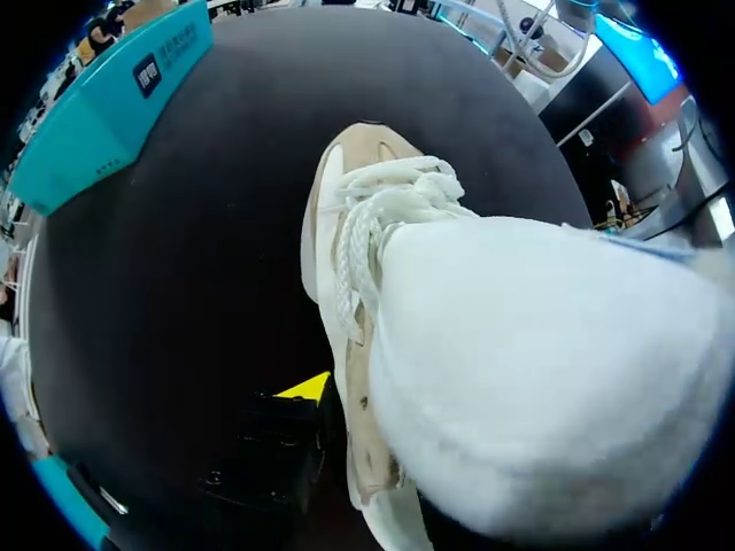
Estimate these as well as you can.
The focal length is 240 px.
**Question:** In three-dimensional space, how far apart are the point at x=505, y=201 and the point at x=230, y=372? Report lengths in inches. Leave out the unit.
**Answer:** 11.7

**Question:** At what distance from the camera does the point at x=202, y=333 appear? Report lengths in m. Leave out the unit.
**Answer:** 0.144

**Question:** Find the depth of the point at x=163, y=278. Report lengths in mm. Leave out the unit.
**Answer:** 146

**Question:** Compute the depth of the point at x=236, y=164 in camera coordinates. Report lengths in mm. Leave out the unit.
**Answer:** 177

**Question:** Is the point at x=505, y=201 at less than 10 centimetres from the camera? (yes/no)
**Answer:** No

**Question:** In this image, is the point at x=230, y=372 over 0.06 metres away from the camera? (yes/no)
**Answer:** Yes

